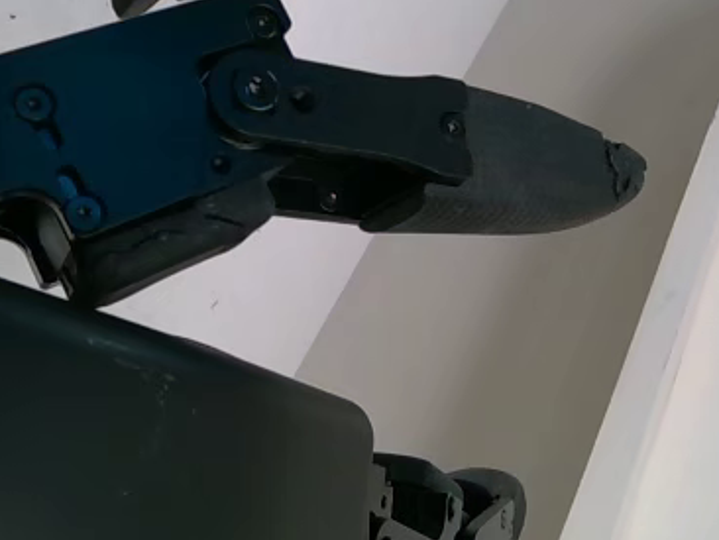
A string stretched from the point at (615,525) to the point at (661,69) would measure 0.65 m.
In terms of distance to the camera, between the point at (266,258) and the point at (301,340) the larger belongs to the point at (301,340).
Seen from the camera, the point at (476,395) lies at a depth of 0.93 m.
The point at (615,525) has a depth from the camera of 0.74 m.
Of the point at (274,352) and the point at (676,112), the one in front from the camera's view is the point at (274,352).
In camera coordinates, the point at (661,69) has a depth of 1.09 m.
